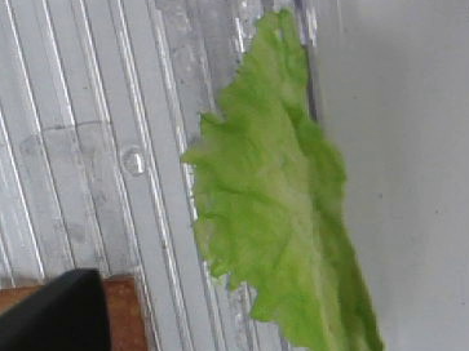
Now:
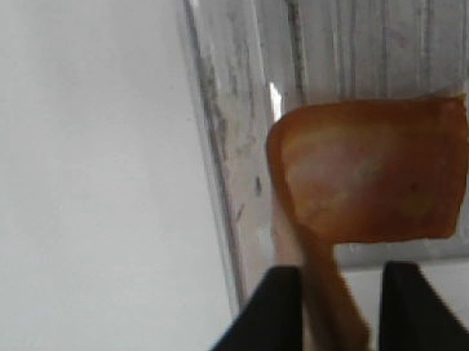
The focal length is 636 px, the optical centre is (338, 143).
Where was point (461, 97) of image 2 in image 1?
[130, 280]
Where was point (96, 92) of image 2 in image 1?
out of view
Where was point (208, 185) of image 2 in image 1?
out of view
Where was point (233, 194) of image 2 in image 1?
out of view
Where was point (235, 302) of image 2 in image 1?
out of view
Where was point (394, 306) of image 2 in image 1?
on the gripper
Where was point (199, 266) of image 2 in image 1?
out of view
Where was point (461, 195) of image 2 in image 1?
out of view
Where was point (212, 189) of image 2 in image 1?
out of view
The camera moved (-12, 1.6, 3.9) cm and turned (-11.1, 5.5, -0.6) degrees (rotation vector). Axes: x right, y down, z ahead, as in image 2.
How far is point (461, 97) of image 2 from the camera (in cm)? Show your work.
Same point in image 1: (130, 280)
Lens distortion: small
With the camera's turn undone = (130, 280) rotated by (11.1, -5.5, 0.6) degrees = (65, 155)
Parallax in x = 65 − 461 = -396 px
Pixels from centre = 65 − 338 = -273 px
Depth = (focal length × move right − pixels from centre × move ahead) ÷ parallax = (636 × (-12) − (-273) × 3.9) ÷ (-396) = (-7632 − (-1064.7)) ÷ (-396) = -6567.3 ÷ (-396) = 16.6 cm
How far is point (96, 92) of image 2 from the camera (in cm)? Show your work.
Same point in image 1: out of view, so can't triangulate
Depth by eye ≈ 16.5 cm
